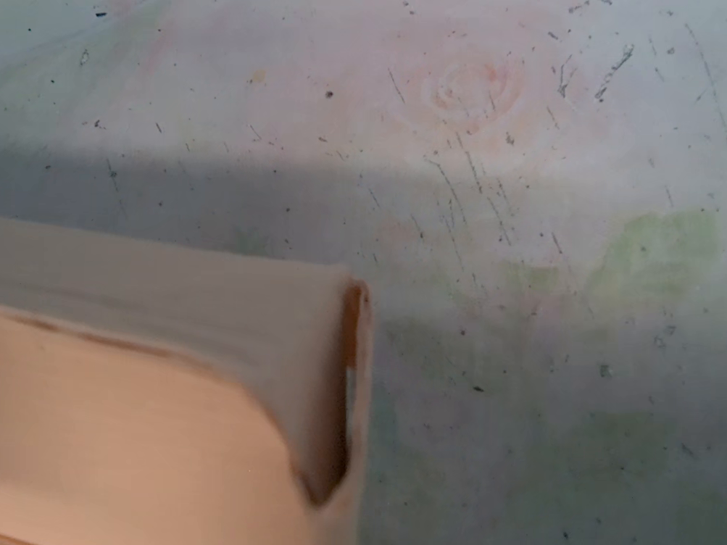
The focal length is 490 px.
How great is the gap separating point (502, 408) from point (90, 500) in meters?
0.13

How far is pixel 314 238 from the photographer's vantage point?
0.625ft

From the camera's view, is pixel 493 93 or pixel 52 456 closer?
pixel 52 456

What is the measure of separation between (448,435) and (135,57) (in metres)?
0.21

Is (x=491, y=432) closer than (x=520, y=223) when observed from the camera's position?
Yes

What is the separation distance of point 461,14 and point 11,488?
0.23m

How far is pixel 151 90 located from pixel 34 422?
149 mm

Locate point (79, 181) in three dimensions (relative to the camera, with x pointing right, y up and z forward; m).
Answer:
(-0.122, 0.036, 0.205)

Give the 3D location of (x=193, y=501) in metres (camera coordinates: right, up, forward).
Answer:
(-0.044, -0.056, 0.119)

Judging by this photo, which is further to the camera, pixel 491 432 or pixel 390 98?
pixel 390 98

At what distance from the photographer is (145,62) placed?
8.90 inches

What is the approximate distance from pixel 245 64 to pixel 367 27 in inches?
2.19

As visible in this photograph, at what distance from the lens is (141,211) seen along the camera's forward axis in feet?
0.65

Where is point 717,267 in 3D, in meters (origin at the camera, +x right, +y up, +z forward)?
(0.121, 0.001, 0.179)

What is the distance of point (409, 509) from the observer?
0.15m

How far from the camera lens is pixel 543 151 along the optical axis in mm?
199

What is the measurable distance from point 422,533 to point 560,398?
0.202 feet

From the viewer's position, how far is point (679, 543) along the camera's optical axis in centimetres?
14.9

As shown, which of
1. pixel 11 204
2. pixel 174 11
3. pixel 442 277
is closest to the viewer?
pixel 442 277

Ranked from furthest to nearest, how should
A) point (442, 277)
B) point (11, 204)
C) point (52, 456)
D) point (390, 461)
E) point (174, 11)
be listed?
point (174, 11)
point (11, 204)
point (442, 277)
point (390, 461)
point (52, 456)

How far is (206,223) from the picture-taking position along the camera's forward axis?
0.640 feet

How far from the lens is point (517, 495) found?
0.15m

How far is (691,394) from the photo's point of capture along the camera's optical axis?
0.539ft
